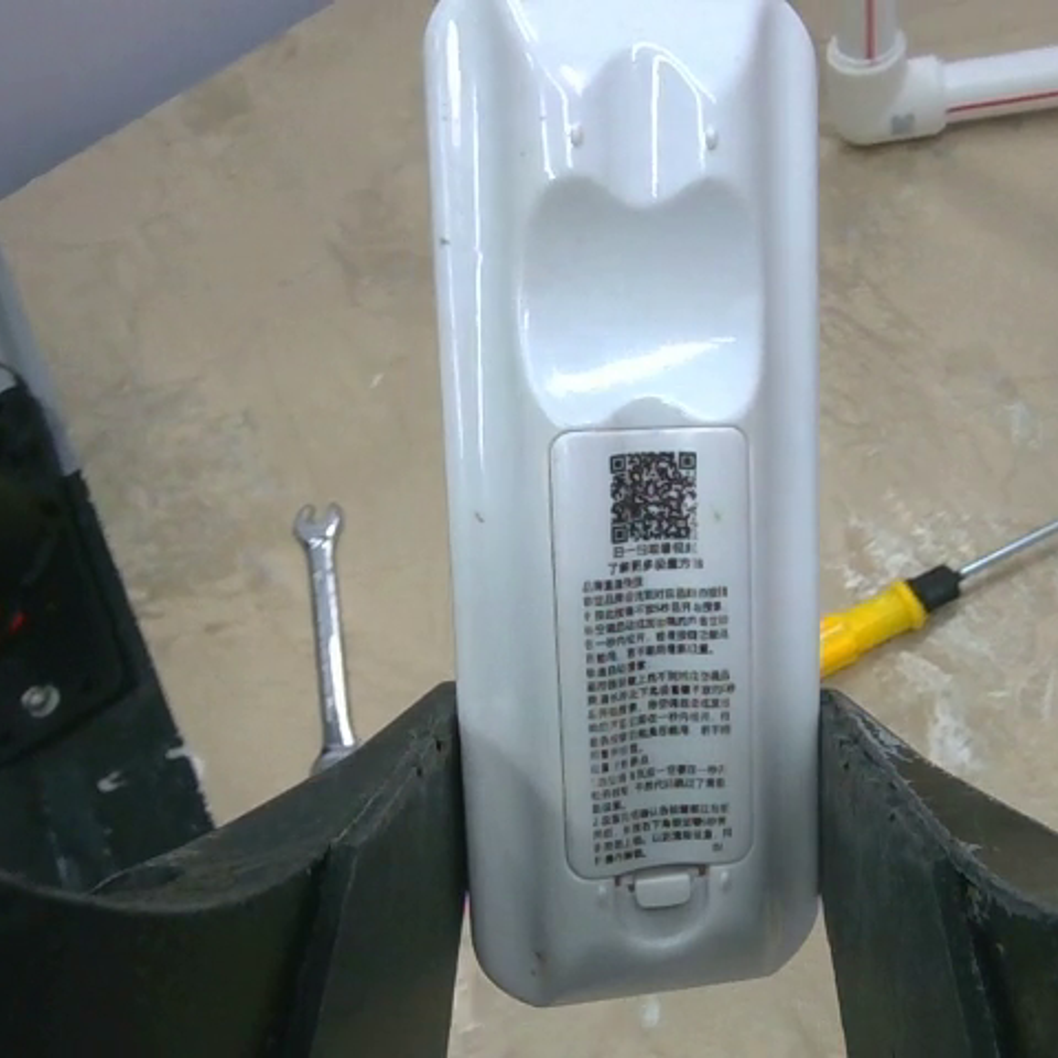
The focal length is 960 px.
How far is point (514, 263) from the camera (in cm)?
11.2
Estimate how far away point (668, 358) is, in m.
0.12
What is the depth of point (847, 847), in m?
0.12
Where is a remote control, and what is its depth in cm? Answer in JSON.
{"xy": [635, 441], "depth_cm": 11.4}
